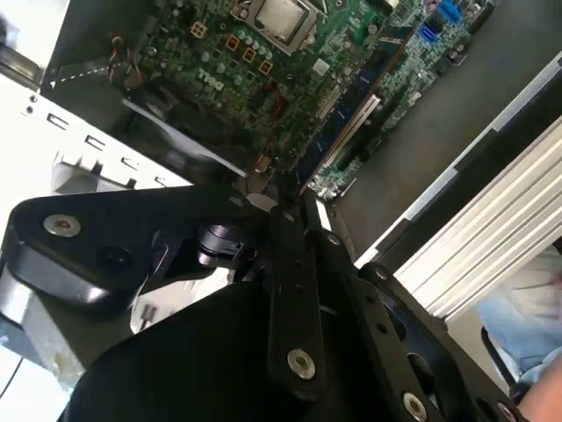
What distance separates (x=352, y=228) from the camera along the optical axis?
344 millimetres

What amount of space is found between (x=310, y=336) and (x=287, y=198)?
7.4 cm

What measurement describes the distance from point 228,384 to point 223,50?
0.325 metres

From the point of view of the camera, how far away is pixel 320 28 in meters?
0.320

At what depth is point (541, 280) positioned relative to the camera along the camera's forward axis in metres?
0.841

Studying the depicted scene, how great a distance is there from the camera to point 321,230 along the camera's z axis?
0.418 feet

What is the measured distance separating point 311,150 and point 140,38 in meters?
0.254

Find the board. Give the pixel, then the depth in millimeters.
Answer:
[263, 61], 331 millimeters

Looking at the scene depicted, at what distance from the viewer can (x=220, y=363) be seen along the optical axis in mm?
64

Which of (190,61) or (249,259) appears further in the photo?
(190,61)

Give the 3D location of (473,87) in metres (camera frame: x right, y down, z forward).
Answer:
(0.161, -0.102, 0.286)

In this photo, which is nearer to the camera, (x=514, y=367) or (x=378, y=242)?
(x=378, y=242)

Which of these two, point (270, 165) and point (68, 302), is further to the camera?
point (270, 165)

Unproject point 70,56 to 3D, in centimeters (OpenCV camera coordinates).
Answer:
(-13.0, -9.6, 21.4)

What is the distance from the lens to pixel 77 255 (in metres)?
0.065

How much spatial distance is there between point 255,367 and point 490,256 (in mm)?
244

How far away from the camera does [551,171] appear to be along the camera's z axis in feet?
0.722

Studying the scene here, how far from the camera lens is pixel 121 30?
269 millimetres
